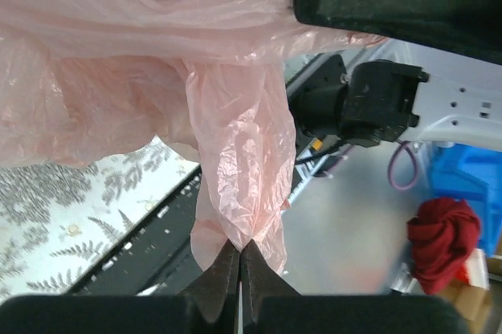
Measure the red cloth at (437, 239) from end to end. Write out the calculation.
Physical size ≈ 19.0 cm
Edges: (412, 273), (466, 202)
Size in pixels = √((466 - 412)² + (273 - 202)²) = 89 px
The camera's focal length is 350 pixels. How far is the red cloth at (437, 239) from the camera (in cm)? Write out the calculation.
Distance from the camera = focal length · physical size / size in pixels = 350 · 19.0 / 89 = 74.7 cm
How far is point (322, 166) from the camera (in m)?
0.517
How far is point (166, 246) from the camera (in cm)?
36.5
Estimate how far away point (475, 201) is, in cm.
72.5
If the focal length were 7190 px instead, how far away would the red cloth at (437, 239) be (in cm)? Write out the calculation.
Distance from the camera = focal length · physical size / size in pixels = 7190 · 19.0 / 89 = 1534.9 cm
